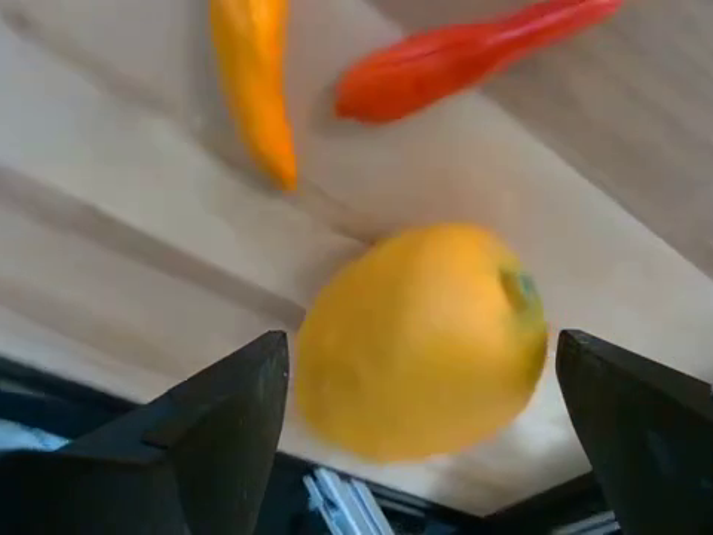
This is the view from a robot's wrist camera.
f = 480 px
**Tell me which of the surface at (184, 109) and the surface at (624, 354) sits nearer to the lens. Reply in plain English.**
The closer one is the surface at (624, 354).

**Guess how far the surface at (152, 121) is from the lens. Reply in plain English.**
0.117 m, roughly.

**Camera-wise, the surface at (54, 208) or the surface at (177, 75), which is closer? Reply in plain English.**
The surface at (177, 75) is closest.

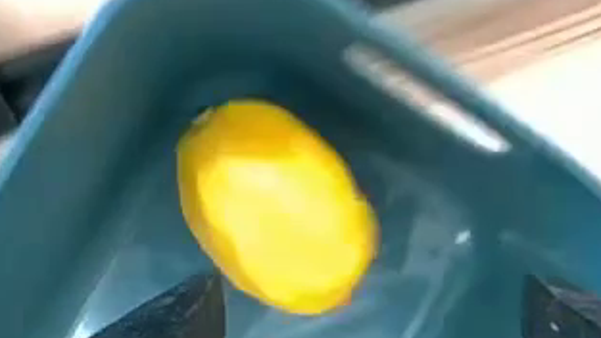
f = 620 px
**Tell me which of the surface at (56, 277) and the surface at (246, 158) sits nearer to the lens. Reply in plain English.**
The closer one is the surface at (246, 158).

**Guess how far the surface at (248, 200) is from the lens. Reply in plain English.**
0.168 m, roughly.

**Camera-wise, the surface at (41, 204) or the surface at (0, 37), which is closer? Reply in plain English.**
The surface at (41, 204) is closest.

